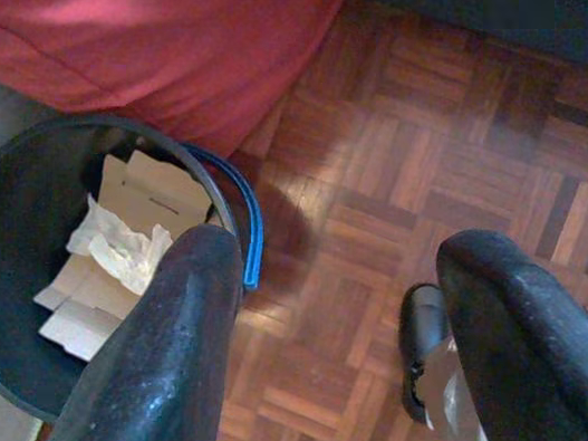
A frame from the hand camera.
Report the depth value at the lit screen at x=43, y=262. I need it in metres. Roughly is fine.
no lit screen in this image

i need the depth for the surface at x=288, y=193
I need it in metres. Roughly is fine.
0.68 m

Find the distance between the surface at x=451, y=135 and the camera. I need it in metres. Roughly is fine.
0.65 m

